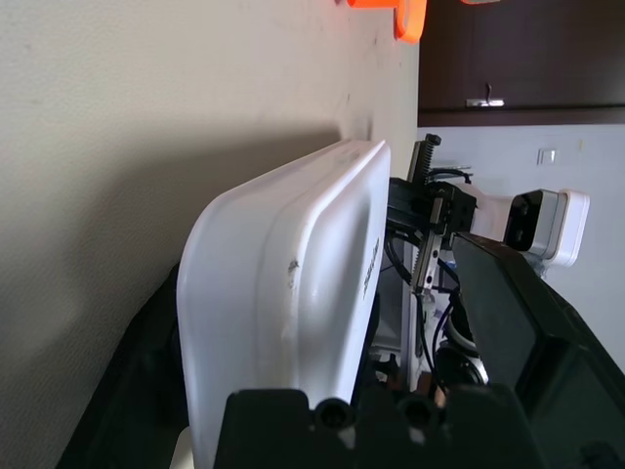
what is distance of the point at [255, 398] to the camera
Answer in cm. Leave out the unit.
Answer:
6.3
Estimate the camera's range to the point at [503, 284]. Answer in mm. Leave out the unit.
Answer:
89
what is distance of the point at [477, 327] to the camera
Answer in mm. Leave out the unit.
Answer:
103
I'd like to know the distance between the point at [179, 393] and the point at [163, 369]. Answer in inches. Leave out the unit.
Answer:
0.4
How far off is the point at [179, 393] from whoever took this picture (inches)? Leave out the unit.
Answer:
3.4
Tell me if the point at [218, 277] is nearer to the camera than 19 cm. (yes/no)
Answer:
yes
